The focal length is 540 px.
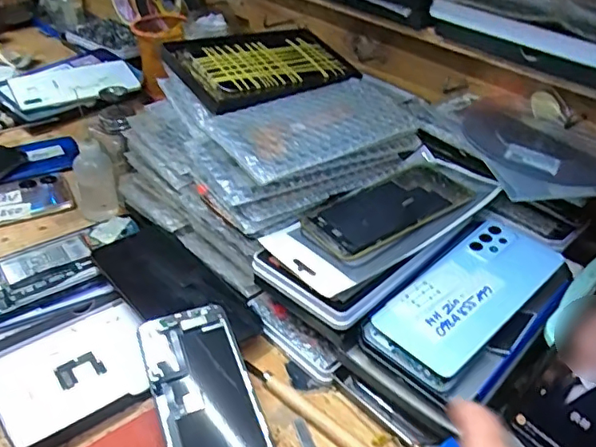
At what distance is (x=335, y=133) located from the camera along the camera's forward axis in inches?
17.06

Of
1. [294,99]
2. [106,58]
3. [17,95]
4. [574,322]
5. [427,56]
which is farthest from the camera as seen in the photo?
[106,58]

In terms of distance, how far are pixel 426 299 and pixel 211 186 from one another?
0.192 metres

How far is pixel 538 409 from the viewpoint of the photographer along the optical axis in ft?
1.191

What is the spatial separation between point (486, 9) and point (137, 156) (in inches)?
13.00

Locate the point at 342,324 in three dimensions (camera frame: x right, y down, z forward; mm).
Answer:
(32, 72, 383)

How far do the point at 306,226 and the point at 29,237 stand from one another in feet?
0.934

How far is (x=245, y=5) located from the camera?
0.684m

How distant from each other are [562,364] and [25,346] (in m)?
0.393

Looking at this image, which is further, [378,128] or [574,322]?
[378,128]

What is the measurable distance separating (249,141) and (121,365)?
206 millimetres

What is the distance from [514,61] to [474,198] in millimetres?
113

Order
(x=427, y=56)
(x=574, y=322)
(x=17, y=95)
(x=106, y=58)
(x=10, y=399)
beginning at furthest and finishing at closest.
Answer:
(x=106, y=58) > (x=17, y=95) > (x=427, y=56) > (x=10, y=399) > (x=574, y=322)

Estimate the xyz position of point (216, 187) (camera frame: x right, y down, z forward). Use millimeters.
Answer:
(-65, -29, 432)

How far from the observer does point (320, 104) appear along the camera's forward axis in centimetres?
46.6

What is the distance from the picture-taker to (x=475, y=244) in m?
0.439

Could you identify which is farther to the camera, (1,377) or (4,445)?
(1,377)

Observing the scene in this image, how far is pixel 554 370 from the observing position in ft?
1.180

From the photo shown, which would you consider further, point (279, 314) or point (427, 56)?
point (427, 56)

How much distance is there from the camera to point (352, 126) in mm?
444

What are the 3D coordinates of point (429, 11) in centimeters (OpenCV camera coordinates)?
(11.1, -17.9, 45.2)

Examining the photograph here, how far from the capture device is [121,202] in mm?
559

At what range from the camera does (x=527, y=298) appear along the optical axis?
396 millimetres
